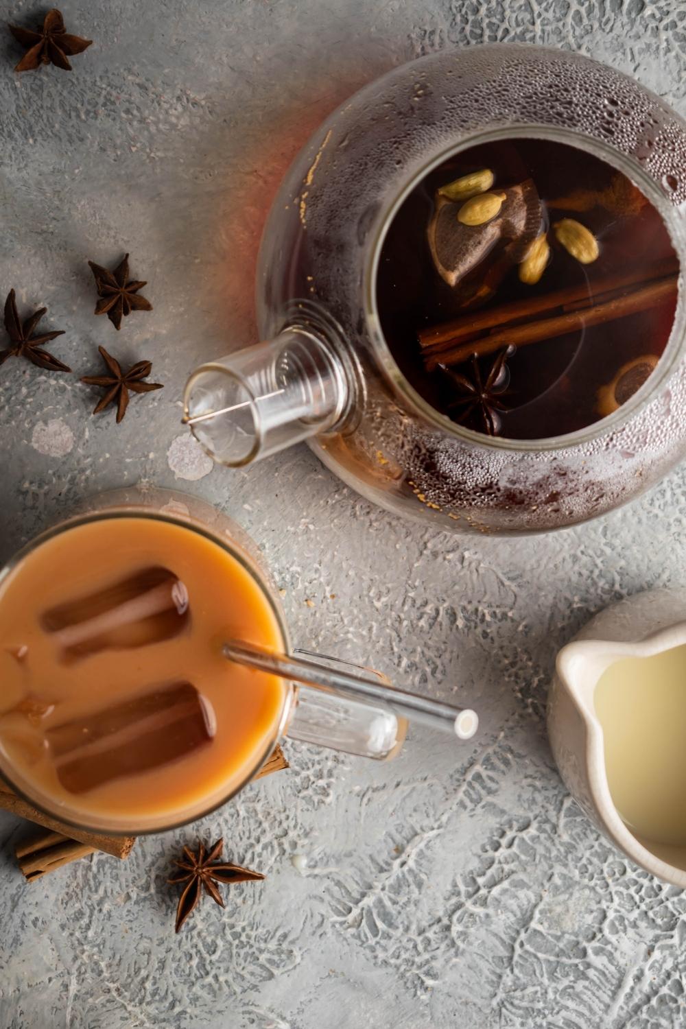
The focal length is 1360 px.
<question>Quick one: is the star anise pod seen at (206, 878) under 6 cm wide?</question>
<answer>yes</answer>
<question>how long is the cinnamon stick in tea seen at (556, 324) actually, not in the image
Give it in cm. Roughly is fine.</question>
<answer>7 cm</answer>
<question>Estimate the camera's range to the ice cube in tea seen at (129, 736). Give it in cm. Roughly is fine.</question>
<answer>37 cm</answer>
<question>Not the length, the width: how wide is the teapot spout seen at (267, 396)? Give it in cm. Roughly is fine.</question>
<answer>3 cm</answer>
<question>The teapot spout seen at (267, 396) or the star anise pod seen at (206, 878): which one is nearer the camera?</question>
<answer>the teapot spout</answer>
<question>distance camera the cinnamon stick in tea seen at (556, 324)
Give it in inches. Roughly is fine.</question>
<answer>15 in</answer>
